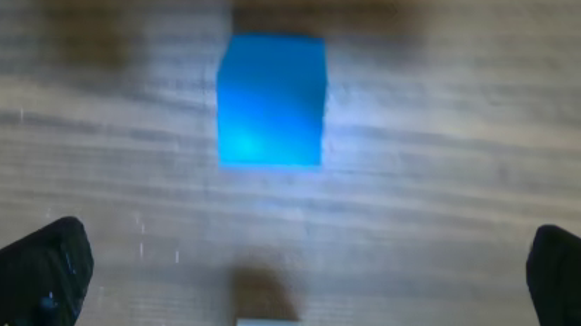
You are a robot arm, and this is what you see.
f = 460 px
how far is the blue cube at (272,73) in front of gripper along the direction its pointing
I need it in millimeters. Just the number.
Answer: 27
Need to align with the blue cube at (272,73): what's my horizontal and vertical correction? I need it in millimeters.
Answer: left by 9, up by 28
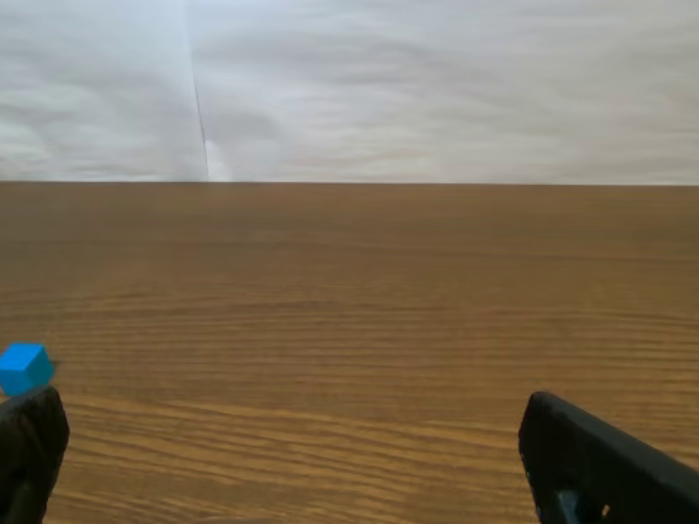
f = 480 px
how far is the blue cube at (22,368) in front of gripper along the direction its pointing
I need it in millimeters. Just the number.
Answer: 180
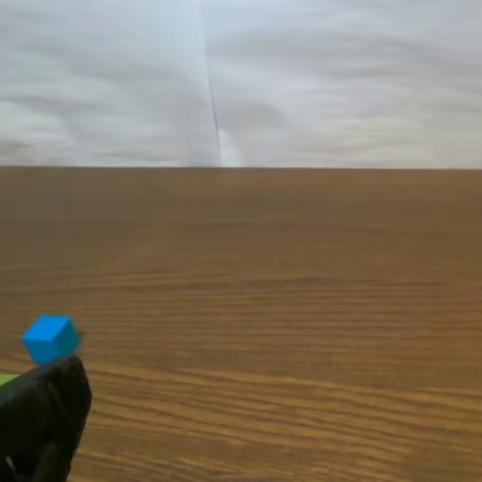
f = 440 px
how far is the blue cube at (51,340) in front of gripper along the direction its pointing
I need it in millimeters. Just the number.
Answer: 180
